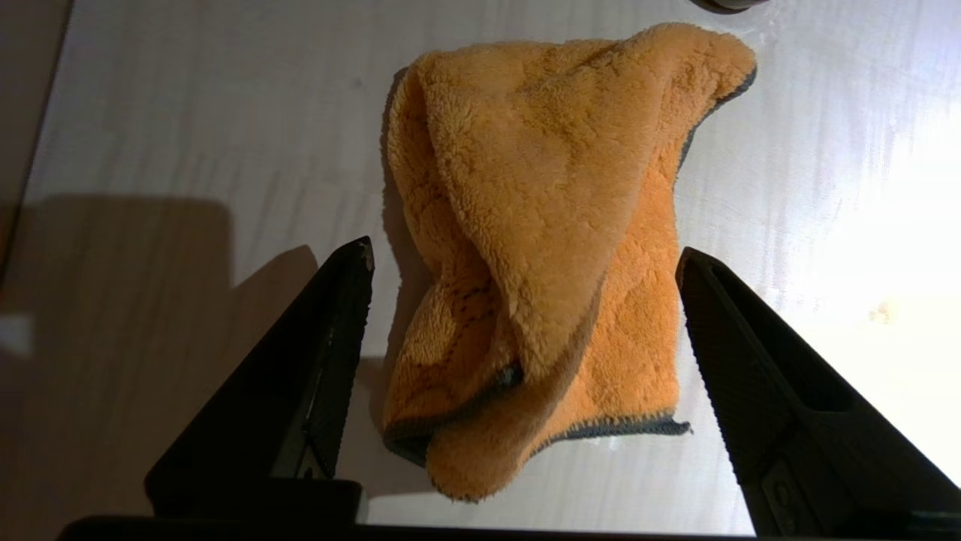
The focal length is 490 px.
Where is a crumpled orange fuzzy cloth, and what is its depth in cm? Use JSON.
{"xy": [540, 248], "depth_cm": 13.1}
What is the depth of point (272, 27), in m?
0.17
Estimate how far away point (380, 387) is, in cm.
17.8
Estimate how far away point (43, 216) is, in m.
0.15
